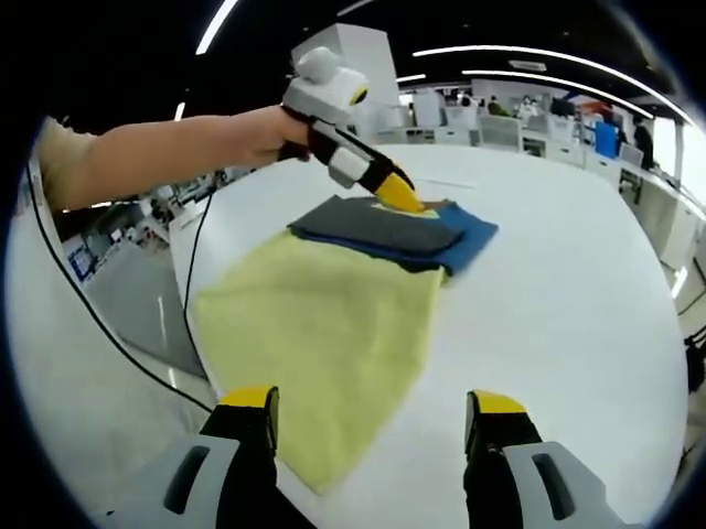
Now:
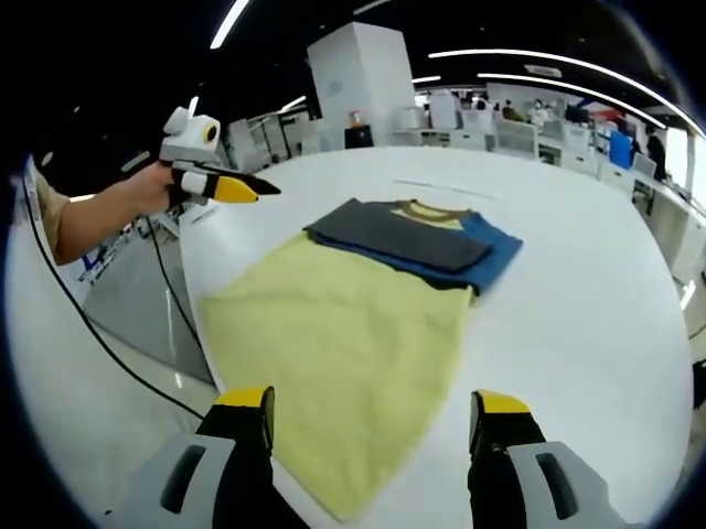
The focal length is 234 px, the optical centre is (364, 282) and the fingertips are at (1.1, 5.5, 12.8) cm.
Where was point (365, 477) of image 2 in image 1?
[341, 450]
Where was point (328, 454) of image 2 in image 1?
[308, 430]
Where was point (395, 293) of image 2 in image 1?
[371, 279]
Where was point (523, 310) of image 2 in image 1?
[496, 288]
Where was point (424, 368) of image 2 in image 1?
[397, 345]
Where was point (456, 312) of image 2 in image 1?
[428, 292]
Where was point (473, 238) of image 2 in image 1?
[448, 225]
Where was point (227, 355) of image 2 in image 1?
[218, 347]
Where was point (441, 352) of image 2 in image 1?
[414, 329]
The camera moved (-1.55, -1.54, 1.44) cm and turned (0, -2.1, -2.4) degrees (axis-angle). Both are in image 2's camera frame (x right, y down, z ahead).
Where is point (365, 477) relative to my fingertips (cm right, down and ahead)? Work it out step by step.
Same point in image 1: (341, 450)
Lens distortion: too large to triangulate
Estimated depth: about 11.7 cm
Right of the camera: about 0.0 cm
Down from the camera: about 13.1 cm
Offset = (right, down, depth) - fingertips = (0.0, 13.1, 11.7) - (1.1, 5.5, 12.8) = (-1.1, 7.6, -1.1) cm
Between the fingers? no
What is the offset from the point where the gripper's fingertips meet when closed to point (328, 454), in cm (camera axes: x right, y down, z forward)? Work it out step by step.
Same point in image 1: (308, 430)
Lens distortion: too large to triangulate
Estimated depth: about 13.3 cm
Right of the camera: about -2.6 cm
Down from the camera: about 12.4 cm
Offset = (right, down, depth) - fingertips = (-2.6, 12.4, 13.3) - (1.1, 5.5, 12.8) = (-3.7, 6.9, 0.5) cm
Between the fingers? no
